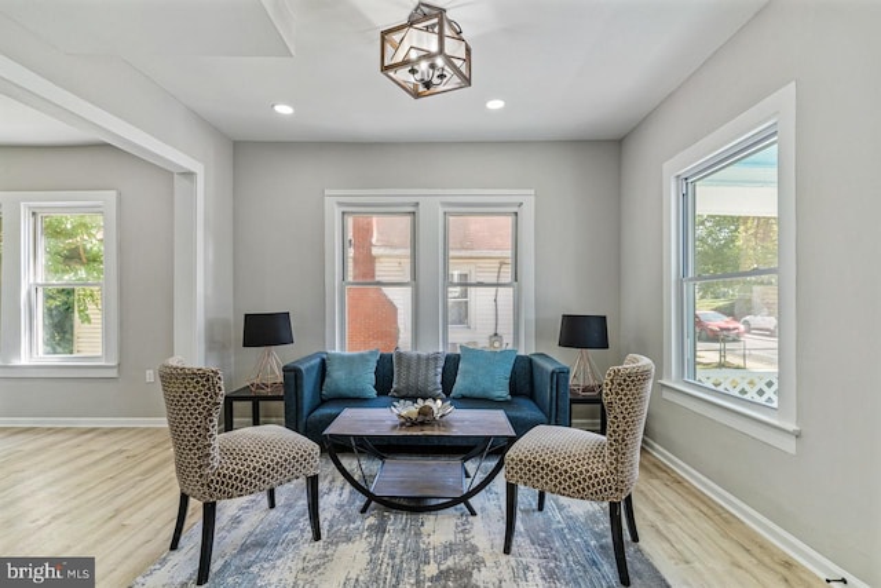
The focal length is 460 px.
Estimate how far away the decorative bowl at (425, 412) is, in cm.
262.4
